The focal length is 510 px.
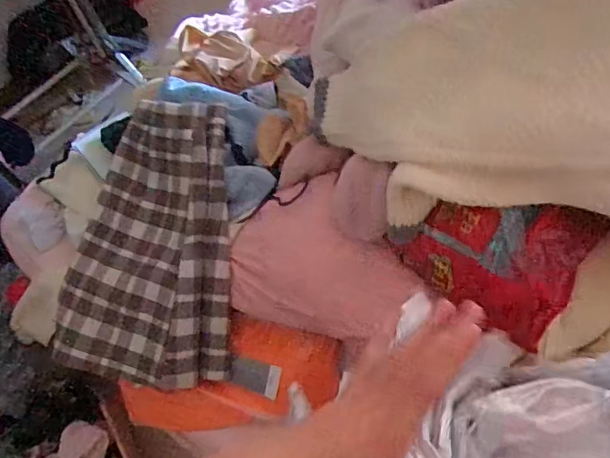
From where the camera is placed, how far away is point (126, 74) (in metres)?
1.81

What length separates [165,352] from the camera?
0.73 meters

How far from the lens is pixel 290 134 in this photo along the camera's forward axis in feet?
2.44

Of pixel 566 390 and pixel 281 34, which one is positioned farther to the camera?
pixel 281 34

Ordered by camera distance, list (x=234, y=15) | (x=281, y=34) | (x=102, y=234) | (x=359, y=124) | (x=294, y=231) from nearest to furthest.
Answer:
(x=359, y=124), (x=294, y=231), (x=102, y=234), (x=281, y=34), (x=234, y=15)

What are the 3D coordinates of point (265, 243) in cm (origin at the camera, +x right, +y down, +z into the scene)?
(-5.5, 2.0, 70.7)

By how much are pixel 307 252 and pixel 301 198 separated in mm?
82

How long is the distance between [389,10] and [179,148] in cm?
36.8

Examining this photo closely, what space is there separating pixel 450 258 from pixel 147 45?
177.6cm

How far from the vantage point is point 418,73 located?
55.8 centimetres

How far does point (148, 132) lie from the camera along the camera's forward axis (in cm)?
82.8

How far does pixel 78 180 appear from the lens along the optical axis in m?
0.89

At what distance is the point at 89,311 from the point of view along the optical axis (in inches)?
30.16

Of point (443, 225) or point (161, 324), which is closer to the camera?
point (443, 225)

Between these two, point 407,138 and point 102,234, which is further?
point 102,234

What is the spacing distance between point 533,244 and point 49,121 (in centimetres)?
162.0

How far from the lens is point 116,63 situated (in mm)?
1781

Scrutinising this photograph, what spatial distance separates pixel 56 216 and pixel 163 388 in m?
0.36

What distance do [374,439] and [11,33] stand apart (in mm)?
1672

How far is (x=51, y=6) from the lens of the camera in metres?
1.57

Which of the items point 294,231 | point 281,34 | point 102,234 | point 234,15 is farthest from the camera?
point 234,15

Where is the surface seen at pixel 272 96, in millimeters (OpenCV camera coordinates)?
(-58, -233, 906)

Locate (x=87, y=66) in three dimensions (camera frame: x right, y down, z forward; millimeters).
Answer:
(-734, -550, 1737)
